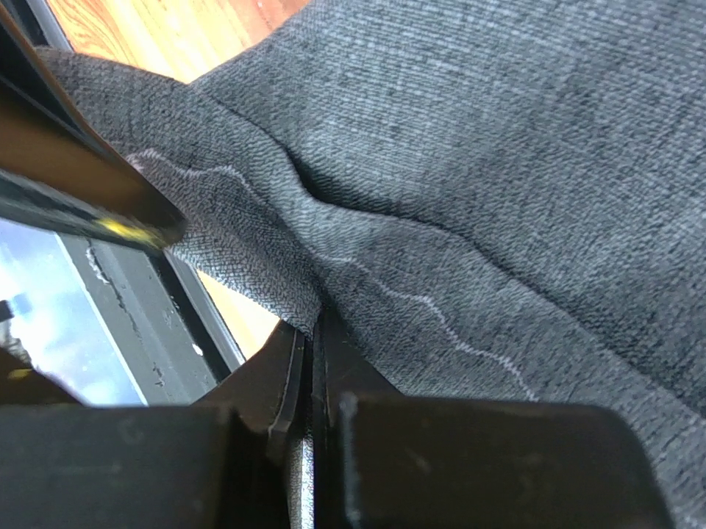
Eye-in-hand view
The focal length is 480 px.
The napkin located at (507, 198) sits 0.103 meters from the camera.
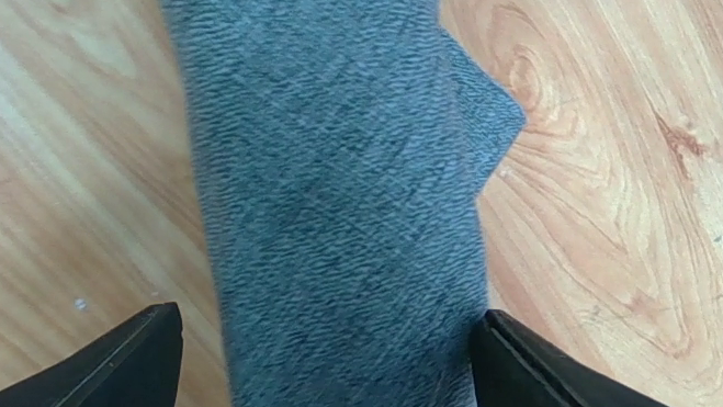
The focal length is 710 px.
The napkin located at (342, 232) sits 0.135 meters from the camera.
